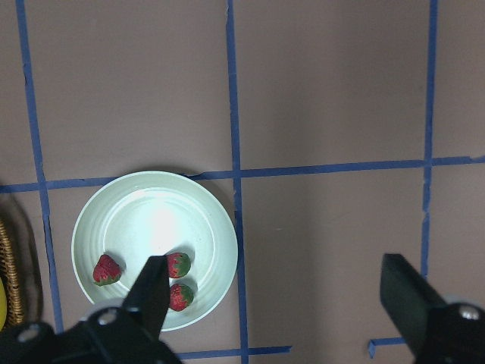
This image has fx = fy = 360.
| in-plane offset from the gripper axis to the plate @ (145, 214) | Left by 0.144 metres and down by 0.059 metres |
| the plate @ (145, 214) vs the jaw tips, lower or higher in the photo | Higher |
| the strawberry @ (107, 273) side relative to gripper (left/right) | Left |
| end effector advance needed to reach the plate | 0.267 metres |
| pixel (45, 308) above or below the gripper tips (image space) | Below |
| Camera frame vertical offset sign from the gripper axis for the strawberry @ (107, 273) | Down |
